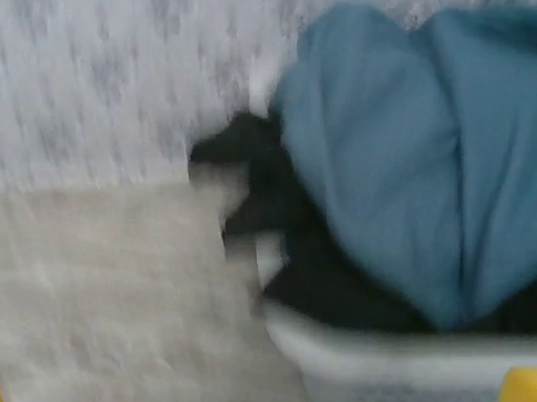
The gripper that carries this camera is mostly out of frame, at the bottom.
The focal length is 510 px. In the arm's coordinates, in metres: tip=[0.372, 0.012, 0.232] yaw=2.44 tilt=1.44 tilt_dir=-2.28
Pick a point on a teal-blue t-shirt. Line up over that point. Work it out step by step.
Teal-blue t-shirt: at (438, 181)
Spot straight below the gripper: below the picture
Error right in the picture ≈ 0.096 m
Error up in the picture ≈ 0.160 m
Picture right, in the arm's axes = (cos(yaw), sin(yaw)) = (cos(2.44), sin(2.44)) = (-0.764, 0.645)
Picture up, in the arm's axes = (-sin(yaw), cos(yaw)) = (-0.645, -0.764)
Move = error right * picture right + error up * picture up = 0.096 * (-0.764, 0.645) + 0.160 * (-0.645, -0.764) = (-0.177, -0.060) m
Goal = tip + move = (0.372, 0.012) + (-0.177, -0.060) = (0.195, -0.048) m
Distance to move = sqrt((-0.177)^2 + (-0.060)^2) = 0.187 m
Lined up to begin with (within 0.02 m)? 0.187 >= 0.02, so no
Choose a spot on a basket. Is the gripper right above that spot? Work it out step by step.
Basket: at (438, 363)
Spot straight below the gripper: below the picture
Error right in the picture ≈ 0.082 m
Error up in the picture ≈ 0.085 m
Picture right, in the arm's axes = (cos(yaw), sin(yaw)) = (cos(2.44), sin(2.44)) = (-0.764, 0.645)
Picture up, in the arm's axes = (-sin(yaw), cos(yaw)) = (-0.645, -0.764)
Move = error right * picture right + error up * picture up = 0.082 * (-0.764, 0.645) + 0.085 * (-0.645, -0.764) = (-0.117, -0.012) m
Goal = tip + move = (0.372, 0.012) + (-0.117, -0.012) = (0.255, 0.000) m
Distance to move = sqrt((-0.117)^2 + (-0.012)^2) = 0.118 m
Lined up (within 0.02 m)? 0.118 >= 0.02, so no
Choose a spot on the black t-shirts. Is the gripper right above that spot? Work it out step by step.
Black t-shirts: at (341, 284)
Spot straight below the gripper: below the picture
Error right in the picture ≈ 0.047 m
Error up in the picture ≈ 0.130 m
Picture right, in the arm's axes = (cos(yaw), sin(yaw)) = (cos(2.44), sin(2.44)) = (-0.764, 0.645)
Picture up, in the arm's axes = (-sin(yaw), cos(yaw)) = (-0.645, -0.764)
Move = error right * picture right + error up * picture up = 0.047 * (-0.764, 0.645) + 0.130 * (-0.645, -0.764) = (-0.120, -0.069) m
Goal = tip + move = (0.372, 0.012) + (-0.120, -0.069) = (0.252, -0.057) m
Distance to move = sqrt((-0.120)^2 + (-0.069)^2) = 0.138 m
Lined up (within 0.02 m)? 0.138 >= 0.02, so no
